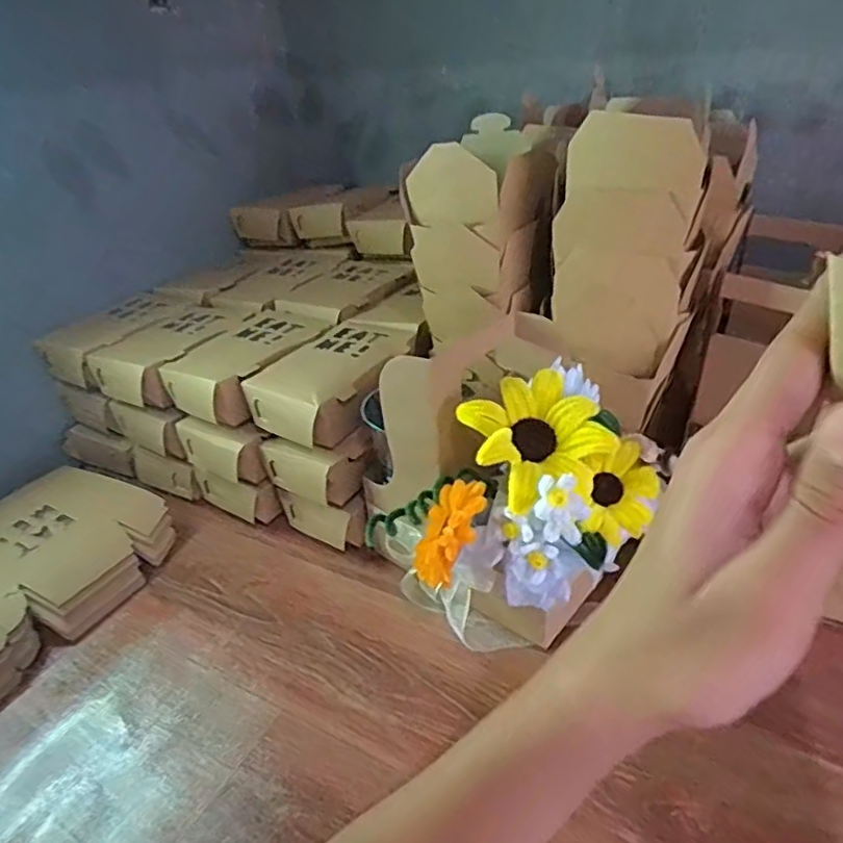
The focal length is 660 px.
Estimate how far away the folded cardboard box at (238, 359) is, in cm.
63.7
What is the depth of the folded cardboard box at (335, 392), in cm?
59.8
